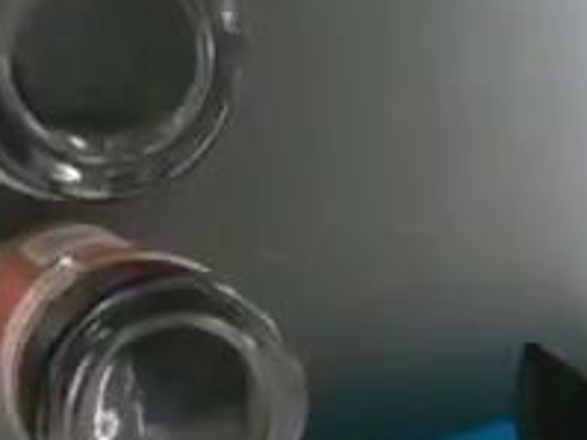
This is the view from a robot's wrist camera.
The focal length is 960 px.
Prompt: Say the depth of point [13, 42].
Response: Around 133 mm

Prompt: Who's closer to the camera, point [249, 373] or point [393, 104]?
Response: Point [249, 373]

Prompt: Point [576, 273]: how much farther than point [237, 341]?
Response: Around 156 mm

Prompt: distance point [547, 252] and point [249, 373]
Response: Around 171 mm

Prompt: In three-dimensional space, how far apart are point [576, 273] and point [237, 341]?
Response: Around 182 mm

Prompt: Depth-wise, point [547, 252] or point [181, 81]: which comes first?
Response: Point [181, 81]

